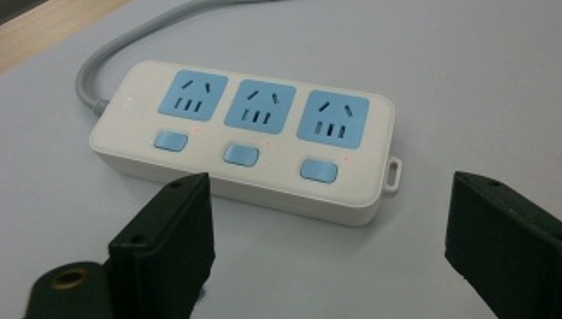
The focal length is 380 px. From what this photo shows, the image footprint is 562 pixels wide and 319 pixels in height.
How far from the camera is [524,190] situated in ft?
0.662

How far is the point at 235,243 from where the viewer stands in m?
0.206

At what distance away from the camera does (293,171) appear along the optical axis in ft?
0.625

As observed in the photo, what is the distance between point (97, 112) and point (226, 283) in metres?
0.137

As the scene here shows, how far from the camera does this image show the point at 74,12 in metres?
0.369

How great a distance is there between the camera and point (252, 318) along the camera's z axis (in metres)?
0.186

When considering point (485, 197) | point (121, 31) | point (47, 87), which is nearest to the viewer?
point (485, 197)

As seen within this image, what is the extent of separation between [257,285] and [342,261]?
0.046 meters

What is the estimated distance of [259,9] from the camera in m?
0.305

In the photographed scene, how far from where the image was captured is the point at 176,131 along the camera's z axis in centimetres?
21.3

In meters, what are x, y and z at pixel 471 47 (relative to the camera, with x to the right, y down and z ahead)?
(0.136, -0.080, 0.261)

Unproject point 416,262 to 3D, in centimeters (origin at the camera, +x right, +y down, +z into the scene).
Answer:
(7.0, 5.4, 18.9)

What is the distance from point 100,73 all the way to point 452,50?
0.846 ft

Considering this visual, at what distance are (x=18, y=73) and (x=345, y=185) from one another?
0.274m

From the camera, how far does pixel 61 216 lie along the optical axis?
229 mm

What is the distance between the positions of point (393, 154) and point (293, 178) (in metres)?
0.071

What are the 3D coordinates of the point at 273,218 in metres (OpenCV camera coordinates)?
(-0.004, 0.033, 0.211)

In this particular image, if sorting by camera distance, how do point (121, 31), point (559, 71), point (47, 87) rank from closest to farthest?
point (559, 71)
point (47, 87)
point (121, 31)

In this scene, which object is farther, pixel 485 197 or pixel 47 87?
pixel 47 87

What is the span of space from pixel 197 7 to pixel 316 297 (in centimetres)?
24.4

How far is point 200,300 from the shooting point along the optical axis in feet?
0.632

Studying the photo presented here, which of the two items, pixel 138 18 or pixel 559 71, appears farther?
pixel 138 18

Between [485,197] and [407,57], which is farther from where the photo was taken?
[407,57]
